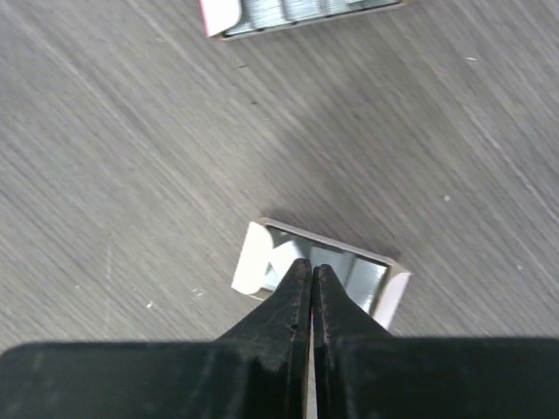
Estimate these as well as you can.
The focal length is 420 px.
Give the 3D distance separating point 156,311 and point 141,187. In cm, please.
Measured in 3D, the distance from point 156,311 to point 141,187 is 5.6 cm.
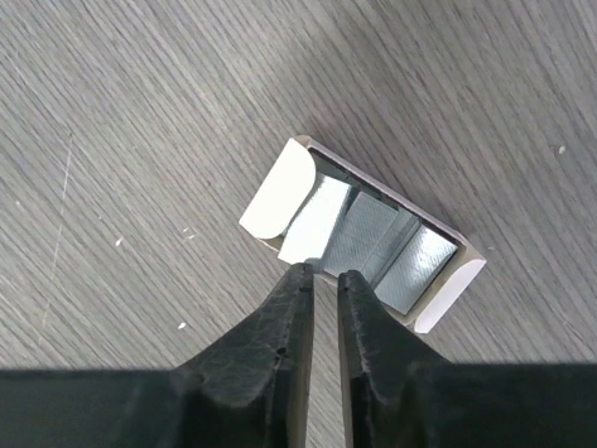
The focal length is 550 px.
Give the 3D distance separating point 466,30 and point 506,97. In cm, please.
Measured in 3D, the distance from point 466,30 to point 506,97 is 2.2 cm.
